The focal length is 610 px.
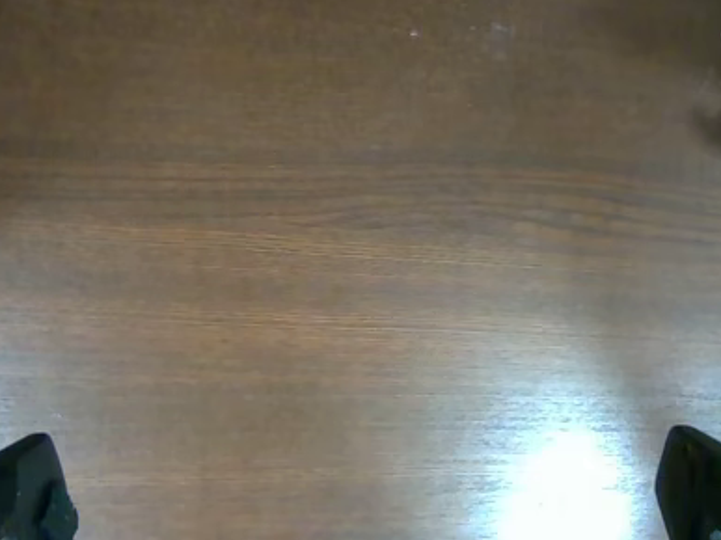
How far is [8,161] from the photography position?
0.336 metres

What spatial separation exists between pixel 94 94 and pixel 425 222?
0.205m

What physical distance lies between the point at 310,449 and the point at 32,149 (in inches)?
9.63

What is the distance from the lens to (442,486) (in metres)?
0.412

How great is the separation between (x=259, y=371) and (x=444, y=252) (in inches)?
5.38

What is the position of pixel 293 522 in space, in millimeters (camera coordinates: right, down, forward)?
(-44, 166, 403)

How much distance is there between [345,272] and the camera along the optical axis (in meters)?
0.373

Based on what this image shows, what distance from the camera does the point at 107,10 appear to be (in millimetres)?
326

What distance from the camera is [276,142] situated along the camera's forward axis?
35.2 cm

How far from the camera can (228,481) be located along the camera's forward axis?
0.392 metres

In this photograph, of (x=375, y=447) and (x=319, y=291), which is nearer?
(x=319, y=291)

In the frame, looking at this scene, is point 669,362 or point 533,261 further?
point 669,362

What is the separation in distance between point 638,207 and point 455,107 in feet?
0.453

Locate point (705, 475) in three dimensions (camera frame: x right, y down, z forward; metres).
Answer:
(0.048, 0.029, 0.084)

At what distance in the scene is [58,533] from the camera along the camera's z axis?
96 mm

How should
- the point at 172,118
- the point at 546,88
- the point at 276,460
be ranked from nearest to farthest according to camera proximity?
the point at 172,118 → the point at 546,88 → the point at 276,460

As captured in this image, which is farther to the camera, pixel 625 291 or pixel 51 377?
pixel 625 291

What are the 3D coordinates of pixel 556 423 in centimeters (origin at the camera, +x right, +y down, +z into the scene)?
(13.3, 10.4, 41.3)

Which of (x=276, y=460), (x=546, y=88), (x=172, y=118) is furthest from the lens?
(x=276, y=460)

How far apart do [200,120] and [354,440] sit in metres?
0.222

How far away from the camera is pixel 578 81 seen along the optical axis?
1.200 feet

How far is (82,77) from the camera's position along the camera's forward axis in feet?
1.089

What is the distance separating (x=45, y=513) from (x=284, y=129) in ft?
0.935
